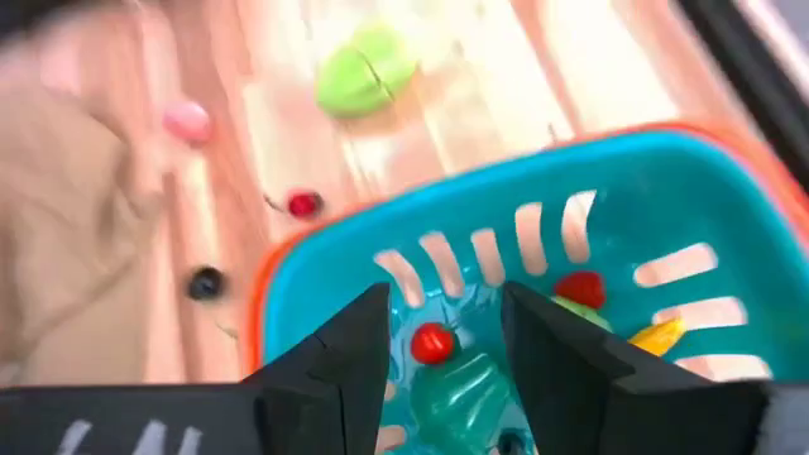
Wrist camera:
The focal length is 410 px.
which way from the gripper is the red cherry @ (579, 286) in the image, left or right? Format: JSON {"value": "right"}
In the photo, does the small red tomato @ (431, 341) lie right or left of the red cherry @ (579, 286)? Format: JSON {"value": "left"}
Down or up — which way should the gripper shift in the frame to retreat from the small red tomato @ (431, 341)? Format: JSON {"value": "up"}
Is 3.3 inches forward too short, in the sense that the gripper's fingertips would stop short of the small red tomato @ (431, 341)? Format: JSON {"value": true}
